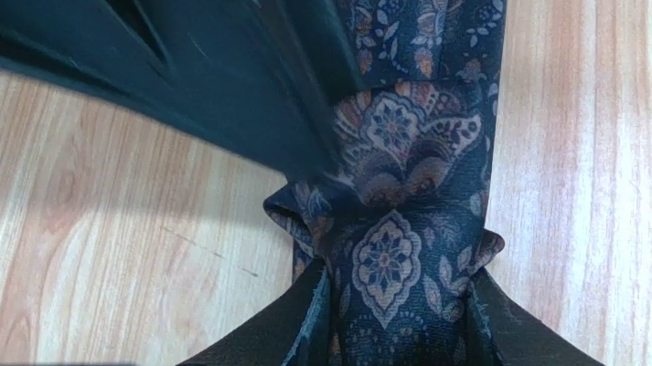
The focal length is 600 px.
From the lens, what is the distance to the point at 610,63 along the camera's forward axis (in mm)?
155

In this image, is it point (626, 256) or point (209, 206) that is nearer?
point (626, 256)

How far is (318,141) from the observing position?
0.119 m

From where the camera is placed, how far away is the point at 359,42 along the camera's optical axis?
15.9cm

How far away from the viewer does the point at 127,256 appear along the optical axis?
0.172 m

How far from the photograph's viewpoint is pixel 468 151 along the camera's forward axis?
0.440 feet

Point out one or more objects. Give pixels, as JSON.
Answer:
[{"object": "tie", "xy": [413, 144]}]

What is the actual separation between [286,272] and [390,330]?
1.94 inches

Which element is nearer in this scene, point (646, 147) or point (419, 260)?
point (419, 260)

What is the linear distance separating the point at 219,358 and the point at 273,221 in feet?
0.268

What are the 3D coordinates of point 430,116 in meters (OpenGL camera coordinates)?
(0.025, 0.016, -0.140)

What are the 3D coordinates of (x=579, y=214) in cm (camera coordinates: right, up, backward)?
(6.6, -0.8, -14.7)

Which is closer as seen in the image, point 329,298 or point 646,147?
point 329,298

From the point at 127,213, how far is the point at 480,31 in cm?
10.9

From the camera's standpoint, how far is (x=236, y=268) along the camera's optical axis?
0.164 meters

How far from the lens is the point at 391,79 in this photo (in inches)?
6.03

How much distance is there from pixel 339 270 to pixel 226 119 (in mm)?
38

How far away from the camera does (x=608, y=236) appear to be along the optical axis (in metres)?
0.144
